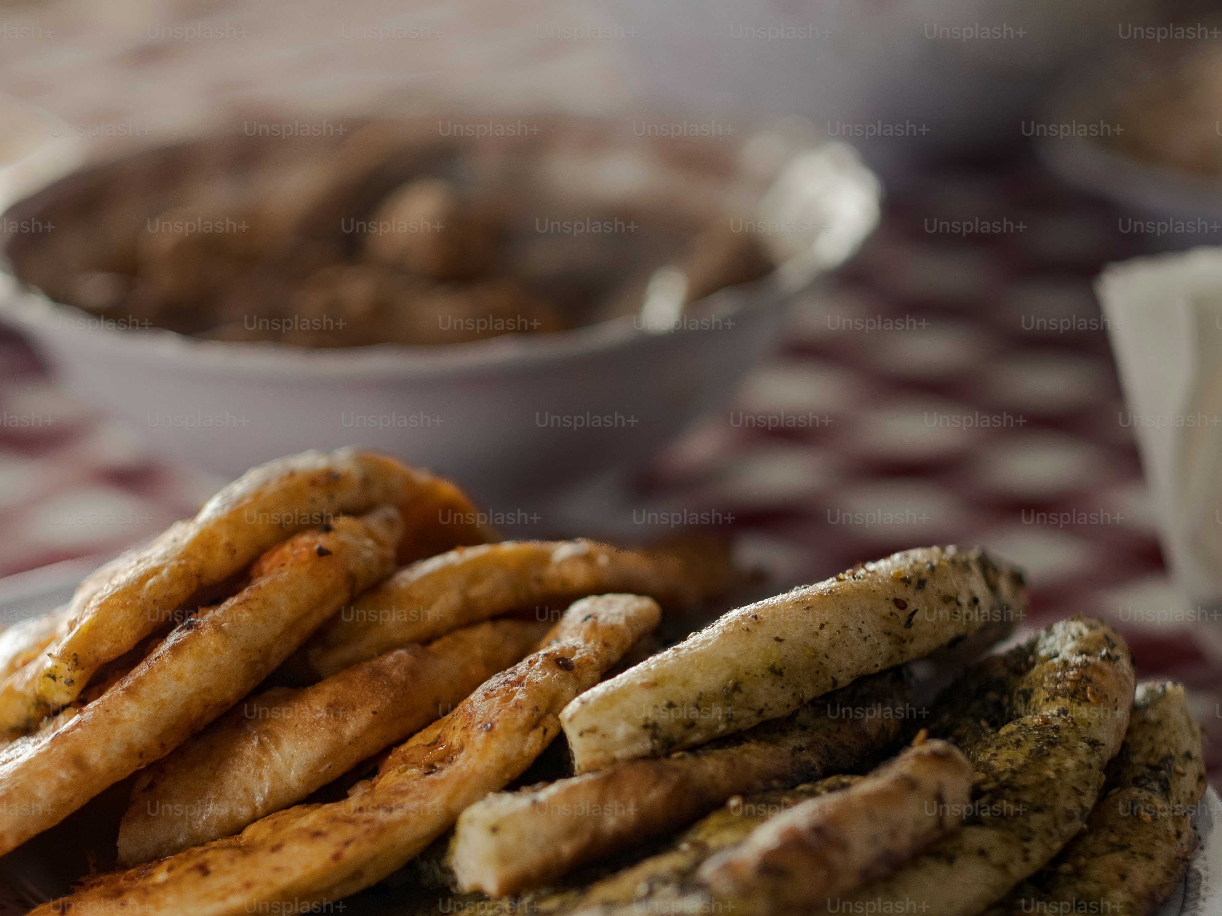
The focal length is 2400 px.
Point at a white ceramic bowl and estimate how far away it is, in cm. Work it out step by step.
Pixel: (465, 387)
Endpoints: (61, 379), (862, 239)
Span in pixels = √((862 − 61)² + (379 − 239)²) = 813 px
Real span ≈ 19.9 cm
Depth = focal length × real span ÷ span in pixels = 2400 × 19.9 ÷ 813 = 58.7 cm
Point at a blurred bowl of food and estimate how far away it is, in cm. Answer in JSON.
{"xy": [426, 288], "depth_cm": 64.3}
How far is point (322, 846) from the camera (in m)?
0.390
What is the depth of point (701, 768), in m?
0.389
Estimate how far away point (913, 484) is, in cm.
65.7
